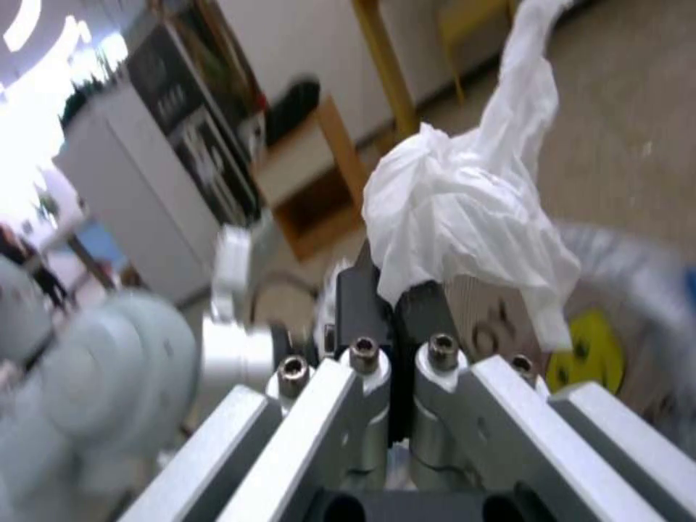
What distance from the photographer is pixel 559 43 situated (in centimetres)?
171.5

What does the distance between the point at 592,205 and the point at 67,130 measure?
2448mm

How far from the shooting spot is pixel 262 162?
1.561m

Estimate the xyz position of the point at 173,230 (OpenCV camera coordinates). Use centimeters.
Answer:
(-104.0, -12.9, 208.7)

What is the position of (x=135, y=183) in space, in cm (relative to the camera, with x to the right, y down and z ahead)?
(-121.2, -32.1, 199.0)

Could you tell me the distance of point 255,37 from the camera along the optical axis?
7.424 feet

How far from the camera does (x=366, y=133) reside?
2.342 meters

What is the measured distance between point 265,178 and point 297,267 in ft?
1.319

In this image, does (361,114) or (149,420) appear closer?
(149,420)

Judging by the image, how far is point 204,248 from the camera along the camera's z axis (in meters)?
2.219

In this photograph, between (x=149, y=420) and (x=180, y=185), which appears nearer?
(x=149, y=420)

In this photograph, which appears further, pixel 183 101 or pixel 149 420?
pixel 183 101

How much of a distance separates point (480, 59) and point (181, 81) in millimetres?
2250

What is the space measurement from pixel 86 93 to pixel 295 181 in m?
1.292

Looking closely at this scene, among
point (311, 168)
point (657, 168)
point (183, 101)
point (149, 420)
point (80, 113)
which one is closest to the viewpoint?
point (149, 420)

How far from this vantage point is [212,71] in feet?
9.090

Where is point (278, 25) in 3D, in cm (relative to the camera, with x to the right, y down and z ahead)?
(-43.8, -109.5, 219.8)

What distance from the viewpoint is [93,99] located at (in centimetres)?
185.7

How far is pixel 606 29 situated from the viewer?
1538 millimetres

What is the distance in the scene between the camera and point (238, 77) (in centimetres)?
275.2

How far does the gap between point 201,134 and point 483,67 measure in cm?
189.1

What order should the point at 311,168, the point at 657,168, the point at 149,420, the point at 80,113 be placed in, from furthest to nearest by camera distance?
the point at 80,113 > the point at 311,168 > the point at 657,168 > the point at 149,420

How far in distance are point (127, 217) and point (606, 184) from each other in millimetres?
2315
